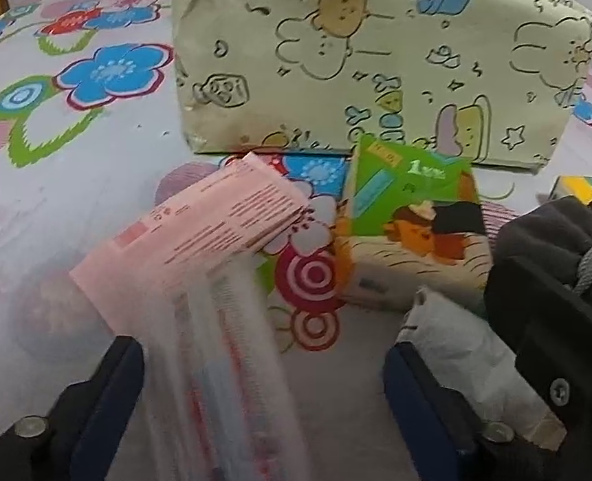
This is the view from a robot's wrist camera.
- What's the distance to the spot at pixel [233, 294] from the camera position in centimetres?
- 14.8 cm
- What is the distance between the camera and the spot at pixel [557, 296] in centimetres?
- 7.2 cm
- Depth of the spot at pixel [55, 10] from the viewer in centimetres?
- 34.7 cm
